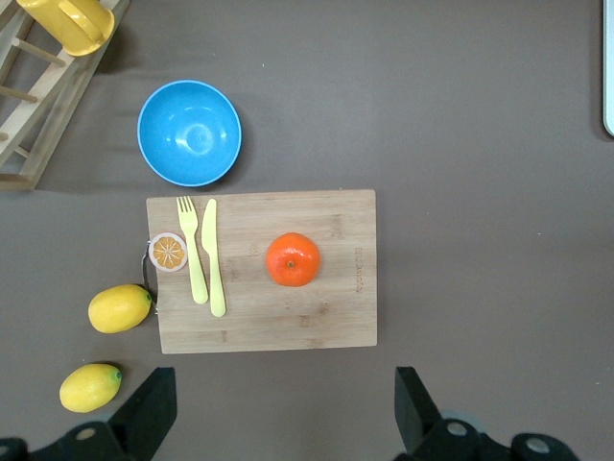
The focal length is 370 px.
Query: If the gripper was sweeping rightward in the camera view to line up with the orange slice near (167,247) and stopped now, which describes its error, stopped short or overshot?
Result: overshot
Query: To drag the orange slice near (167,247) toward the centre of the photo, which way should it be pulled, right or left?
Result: right
